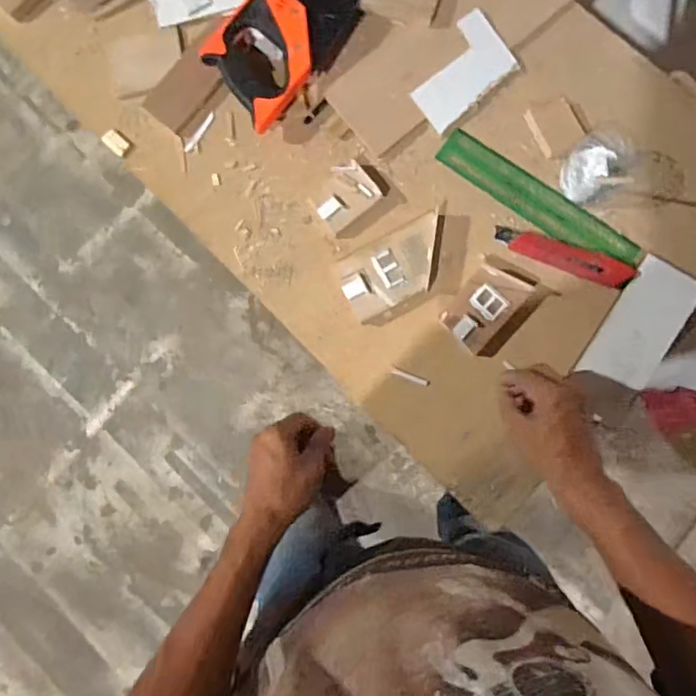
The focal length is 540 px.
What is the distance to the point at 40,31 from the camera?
65.4 cm

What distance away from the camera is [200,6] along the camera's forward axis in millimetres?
643

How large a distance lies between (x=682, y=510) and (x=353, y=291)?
1209mm

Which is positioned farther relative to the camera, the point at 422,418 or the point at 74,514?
the point at 74,514

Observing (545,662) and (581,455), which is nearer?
(545,662)

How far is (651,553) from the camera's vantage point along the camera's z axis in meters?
0.430

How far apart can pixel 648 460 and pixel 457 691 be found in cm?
127.0

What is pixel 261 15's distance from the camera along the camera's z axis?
0.614 metres

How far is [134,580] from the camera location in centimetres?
143.4

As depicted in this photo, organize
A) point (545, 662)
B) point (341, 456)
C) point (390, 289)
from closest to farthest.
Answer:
point (545, 662) < point (390, 289) < point (341, 456)

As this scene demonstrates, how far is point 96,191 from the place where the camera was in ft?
4.874

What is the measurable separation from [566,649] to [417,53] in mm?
609

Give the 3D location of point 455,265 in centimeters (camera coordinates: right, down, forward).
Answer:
(12.5, -9.8, 62.0)

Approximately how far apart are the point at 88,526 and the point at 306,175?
1.225 m

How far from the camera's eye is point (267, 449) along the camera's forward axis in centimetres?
52.1

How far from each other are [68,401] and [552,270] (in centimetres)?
131.4

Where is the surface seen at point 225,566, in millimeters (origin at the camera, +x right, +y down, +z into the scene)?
(-99, 177, 457)

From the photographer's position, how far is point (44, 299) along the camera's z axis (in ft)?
4.803

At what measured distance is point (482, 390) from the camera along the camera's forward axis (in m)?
0.607

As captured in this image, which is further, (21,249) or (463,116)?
(21,249)

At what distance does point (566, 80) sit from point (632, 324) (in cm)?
30.5

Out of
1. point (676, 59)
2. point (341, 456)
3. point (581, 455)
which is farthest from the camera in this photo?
point (341, 456)

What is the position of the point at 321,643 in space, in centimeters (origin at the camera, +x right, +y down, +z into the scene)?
(-1.7, 19.3, 36.9)
